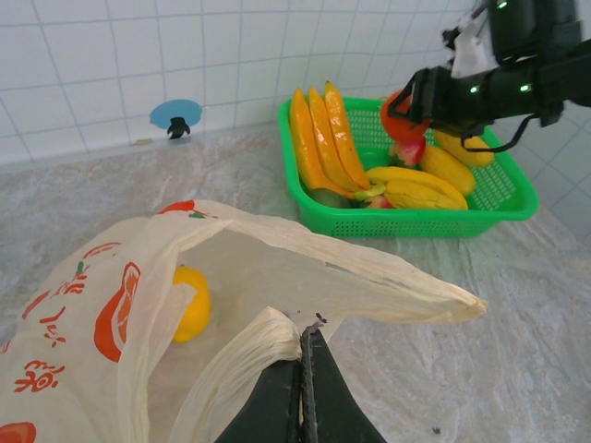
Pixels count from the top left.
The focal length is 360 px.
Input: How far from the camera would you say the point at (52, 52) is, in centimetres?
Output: 47.9 centimetres.
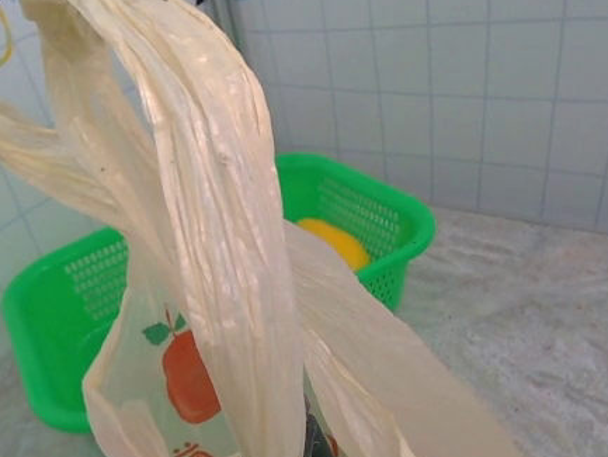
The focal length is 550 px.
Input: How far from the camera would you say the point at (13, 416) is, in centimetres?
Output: 50.4 centimetres.
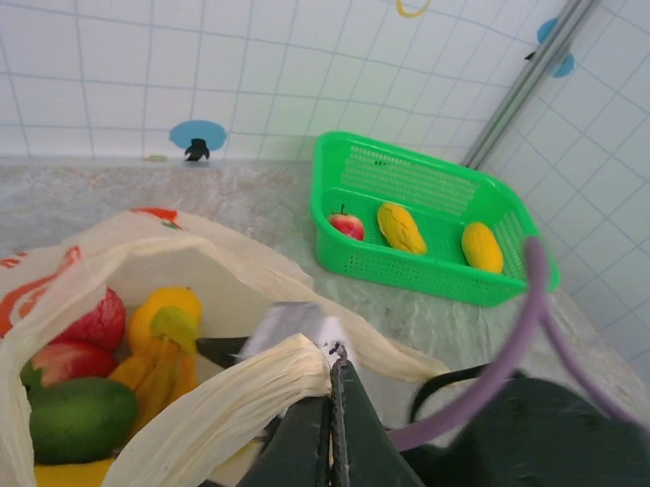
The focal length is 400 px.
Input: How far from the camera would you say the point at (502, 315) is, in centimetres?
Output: 61.8 centimetres.
